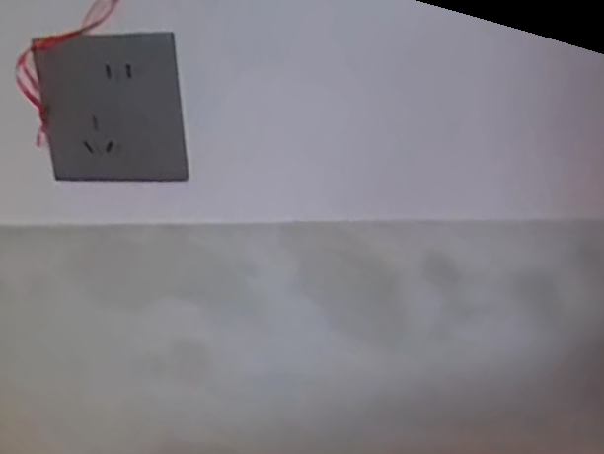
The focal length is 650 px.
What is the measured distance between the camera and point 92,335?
0.450m

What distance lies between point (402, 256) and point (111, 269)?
190mm

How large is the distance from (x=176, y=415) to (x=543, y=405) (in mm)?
252

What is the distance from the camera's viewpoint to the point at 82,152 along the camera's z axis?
409mm

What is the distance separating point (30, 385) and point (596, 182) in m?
0.408

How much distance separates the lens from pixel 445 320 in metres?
0.411

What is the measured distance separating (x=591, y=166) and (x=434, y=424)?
211 millimetres

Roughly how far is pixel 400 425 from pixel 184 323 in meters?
0.162

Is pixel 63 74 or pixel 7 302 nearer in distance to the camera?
pixel 63 74

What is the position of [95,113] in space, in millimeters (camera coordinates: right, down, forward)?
(-127, -70, 399)

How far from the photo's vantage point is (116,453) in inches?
19.34

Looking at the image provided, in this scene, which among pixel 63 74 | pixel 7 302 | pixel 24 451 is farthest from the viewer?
pixel 24 451

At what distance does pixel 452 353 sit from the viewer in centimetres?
41.4

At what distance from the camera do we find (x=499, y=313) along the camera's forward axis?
40.6cm

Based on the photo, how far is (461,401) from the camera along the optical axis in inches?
16.60

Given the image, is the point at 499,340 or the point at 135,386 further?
the point at 135,386

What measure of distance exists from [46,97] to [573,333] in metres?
0.361

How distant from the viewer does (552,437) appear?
0.418 metres

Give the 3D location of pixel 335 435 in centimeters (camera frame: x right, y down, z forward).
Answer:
(2.3, 14.6, 45.4)

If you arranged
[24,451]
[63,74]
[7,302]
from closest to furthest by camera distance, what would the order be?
[63,74] < [7,302] < [24,451]

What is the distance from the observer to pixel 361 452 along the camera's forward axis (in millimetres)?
453

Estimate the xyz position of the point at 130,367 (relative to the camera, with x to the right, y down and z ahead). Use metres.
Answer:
(-0.121, 0.099, 0.456)

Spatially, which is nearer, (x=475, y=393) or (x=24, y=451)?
(x=475, y=393)
